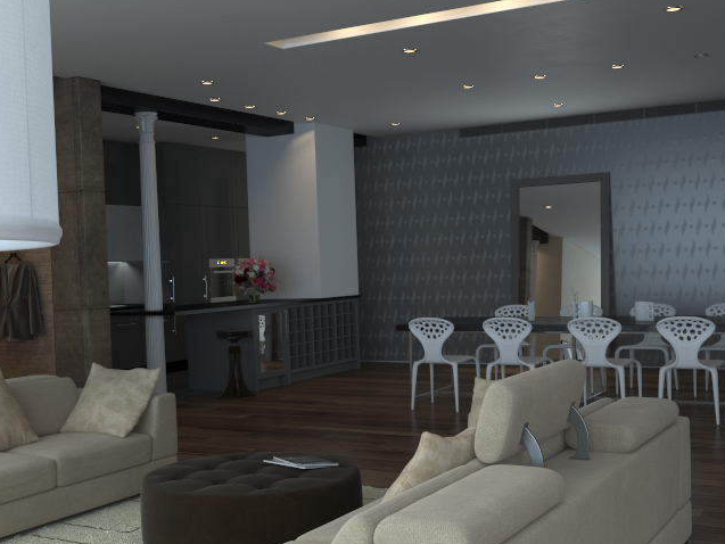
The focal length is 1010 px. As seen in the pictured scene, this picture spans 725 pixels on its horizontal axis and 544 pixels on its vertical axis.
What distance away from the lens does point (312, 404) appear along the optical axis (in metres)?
9.59

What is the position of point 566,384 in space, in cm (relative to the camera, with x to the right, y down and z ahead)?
(71, 39, 359)

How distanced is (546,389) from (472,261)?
955cm

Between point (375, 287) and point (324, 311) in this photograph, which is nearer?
point (324, 311)

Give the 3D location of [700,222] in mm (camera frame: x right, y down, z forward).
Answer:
(3783, -551, 11589)

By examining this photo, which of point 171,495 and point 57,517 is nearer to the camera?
point 171,495

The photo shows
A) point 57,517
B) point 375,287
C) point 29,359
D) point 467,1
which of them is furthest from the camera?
point 375,287

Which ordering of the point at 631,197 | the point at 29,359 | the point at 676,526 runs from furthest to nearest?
1. the point at 631,197
2. the point at 29,359
3. the point at 676,526

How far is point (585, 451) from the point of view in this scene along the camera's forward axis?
3.69 meters

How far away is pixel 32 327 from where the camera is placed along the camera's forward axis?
8.73 m

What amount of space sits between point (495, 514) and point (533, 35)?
228 inches

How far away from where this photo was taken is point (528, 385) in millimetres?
3265

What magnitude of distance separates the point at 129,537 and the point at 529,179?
28.2 ft

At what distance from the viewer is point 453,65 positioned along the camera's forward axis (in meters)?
8.77

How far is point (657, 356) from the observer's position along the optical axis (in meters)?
11.8

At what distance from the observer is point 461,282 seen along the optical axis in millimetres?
12977

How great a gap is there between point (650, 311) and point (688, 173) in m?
3.21

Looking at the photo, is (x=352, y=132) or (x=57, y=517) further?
(x=352, y=132)

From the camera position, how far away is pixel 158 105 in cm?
981

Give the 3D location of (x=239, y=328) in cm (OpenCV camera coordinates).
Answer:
(-132, 61, 1079)

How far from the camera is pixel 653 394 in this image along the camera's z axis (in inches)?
379

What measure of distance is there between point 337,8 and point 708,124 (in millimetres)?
6333

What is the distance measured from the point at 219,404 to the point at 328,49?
375cm
